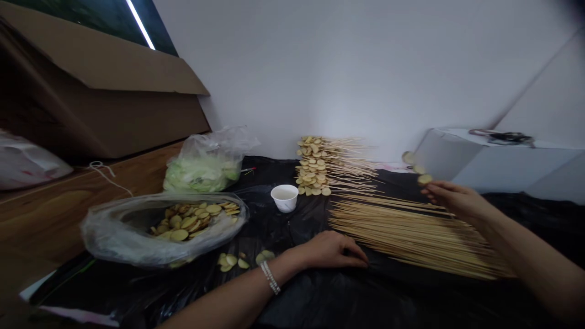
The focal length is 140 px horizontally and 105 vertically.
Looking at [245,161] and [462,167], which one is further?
[245,161]

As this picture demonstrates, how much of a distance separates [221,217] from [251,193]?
12.4 cm

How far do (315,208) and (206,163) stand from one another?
37.1cm

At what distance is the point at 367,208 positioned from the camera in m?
0.40

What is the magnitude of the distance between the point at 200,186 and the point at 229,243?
21.2 cm

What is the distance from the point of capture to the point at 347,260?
0.26 metres

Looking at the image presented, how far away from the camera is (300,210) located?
1.347ft

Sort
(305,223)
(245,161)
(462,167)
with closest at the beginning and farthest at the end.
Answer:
(305,223) < (462,167) < (245,161)

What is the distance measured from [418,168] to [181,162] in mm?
591

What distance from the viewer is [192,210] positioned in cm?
38.5

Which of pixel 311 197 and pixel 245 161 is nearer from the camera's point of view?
pixel 311 197

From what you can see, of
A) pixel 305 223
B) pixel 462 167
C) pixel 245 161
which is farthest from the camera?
pixel 245 161

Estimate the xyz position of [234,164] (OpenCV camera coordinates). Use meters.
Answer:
(-0.210, -0.007, 0.474)

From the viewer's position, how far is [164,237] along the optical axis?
0.979 ft

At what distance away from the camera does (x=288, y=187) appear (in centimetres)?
39.1

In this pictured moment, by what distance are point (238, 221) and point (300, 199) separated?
7.46 inches

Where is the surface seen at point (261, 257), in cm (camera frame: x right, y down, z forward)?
(-7.4, 24.5, 29.2)

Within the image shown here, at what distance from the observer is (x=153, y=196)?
0.30 meters

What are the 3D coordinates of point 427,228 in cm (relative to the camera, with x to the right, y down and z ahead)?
(30.4, 19.3, 33.2)

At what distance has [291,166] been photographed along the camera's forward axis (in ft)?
2.20

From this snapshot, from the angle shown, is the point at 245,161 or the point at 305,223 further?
the point at 245,161

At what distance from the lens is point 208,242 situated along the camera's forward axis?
0.28 m

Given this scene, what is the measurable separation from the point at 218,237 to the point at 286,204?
169mm
